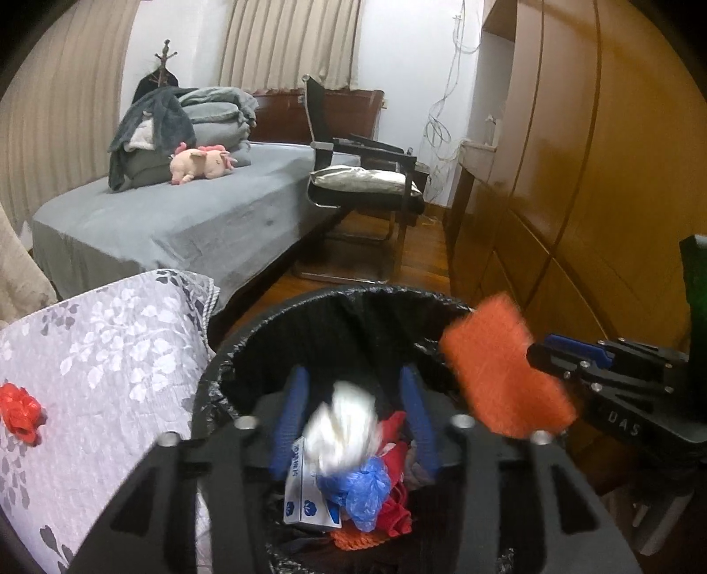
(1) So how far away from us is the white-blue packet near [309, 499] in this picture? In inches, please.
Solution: Close to 8 in.
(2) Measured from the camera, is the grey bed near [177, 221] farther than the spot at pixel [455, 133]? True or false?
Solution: false
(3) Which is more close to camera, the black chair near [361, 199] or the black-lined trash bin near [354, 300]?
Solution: The black-lined trash bin, it seems.
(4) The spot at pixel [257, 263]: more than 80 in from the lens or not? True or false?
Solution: false
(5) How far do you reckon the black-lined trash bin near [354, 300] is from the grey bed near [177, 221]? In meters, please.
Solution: About 0.58 m, straight-line.
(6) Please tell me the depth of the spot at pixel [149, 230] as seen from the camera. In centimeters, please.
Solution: It's roughly 51 cm from the lens.
